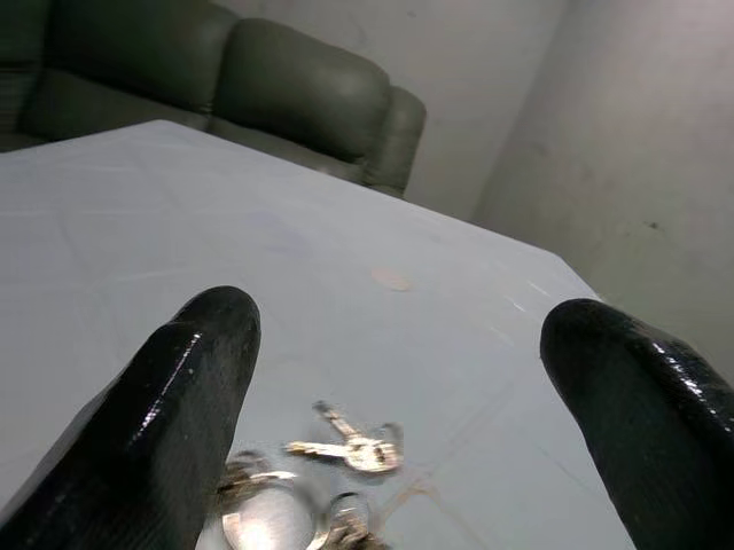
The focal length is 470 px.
The distance from the camera to point (430,513) comes out to 22.0 cm.
The distance from the camera to point (205,220) comes out to 45.1 cm.
The distance from the camera to the keys at pixel (367,456) comes out to 23.9 cm.
The distance from the camera to point (474,440) comes out to 28.4 cm.
The distance from the camera to point (296,265) comes out to 43.2 cm.
The distance from the camera to point (119,308) comes out to 27.9 cm.
Measured from the camera, point (335,253) is 49.5 cm away.
